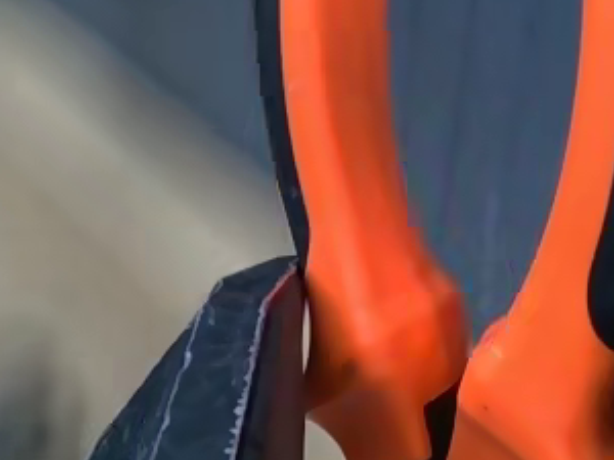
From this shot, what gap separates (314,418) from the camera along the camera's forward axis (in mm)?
95

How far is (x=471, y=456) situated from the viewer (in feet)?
0.28

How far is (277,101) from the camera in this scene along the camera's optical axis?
9.1cm

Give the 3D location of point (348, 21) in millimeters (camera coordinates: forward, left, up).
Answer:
(88, -5, 23)

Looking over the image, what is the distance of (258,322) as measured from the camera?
0.08 meters

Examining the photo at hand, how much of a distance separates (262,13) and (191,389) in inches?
1.70

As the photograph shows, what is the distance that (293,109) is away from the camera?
3.50 inches

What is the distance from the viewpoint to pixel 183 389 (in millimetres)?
71

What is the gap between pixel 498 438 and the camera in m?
0.08

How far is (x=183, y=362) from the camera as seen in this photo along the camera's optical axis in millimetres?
75

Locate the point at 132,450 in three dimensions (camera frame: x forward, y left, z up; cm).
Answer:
(6.8, 1.4, -1.8)

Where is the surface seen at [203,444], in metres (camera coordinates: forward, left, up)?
(0.066, 0.008, -0.017)

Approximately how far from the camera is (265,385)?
75 millimetres
